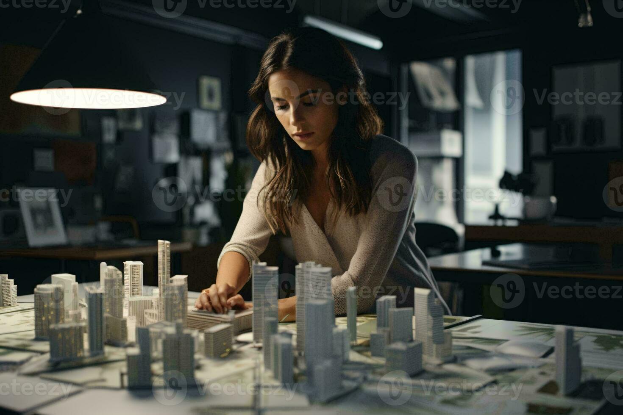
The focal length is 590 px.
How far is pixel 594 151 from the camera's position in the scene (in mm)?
5086

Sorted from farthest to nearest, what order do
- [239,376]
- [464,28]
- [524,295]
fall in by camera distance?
[464,28], [524,295], [239,376]

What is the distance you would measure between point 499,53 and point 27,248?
16.6 ft

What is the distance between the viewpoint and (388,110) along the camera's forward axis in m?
7.05

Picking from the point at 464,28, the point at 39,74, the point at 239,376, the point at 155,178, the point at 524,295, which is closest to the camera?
the point at 239,376

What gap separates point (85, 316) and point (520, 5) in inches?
214

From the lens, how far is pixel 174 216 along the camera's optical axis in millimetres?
4992

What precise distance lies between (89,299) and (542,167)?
500 cm

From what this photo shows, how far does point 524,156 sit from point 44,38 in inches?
164

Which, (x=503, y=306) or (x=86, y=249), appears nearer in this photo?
(x=503, y=306)

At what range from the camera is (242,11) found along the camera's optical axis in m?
5.26

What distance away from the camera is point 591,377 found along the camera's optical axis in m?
0.91

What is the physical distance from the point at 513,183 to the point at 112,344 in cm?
307

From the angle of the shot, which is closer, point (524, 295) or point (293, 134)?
point (293, 134)

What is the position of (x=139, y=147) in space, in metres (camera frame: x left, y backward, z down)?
(1.37, -4.69, -0.48)

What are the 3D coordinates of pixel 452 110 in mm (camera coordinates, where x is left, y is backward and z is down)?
(-1644, -6852, -1131)

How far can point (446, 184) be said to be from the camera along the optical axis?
6.77 m

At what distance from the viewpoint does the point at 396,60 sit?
22.9ft

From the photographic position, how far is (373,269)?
1.53 metres

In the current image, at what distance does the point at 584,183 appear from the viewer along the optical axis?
16.7ft

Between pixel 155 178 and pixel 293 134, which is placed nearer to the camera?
pixel 293 134

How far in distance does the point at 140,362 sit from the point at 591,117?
5.08 metres

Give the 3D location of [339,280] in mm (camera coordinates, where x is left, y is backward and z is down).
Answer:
(-73, -1530, 191)
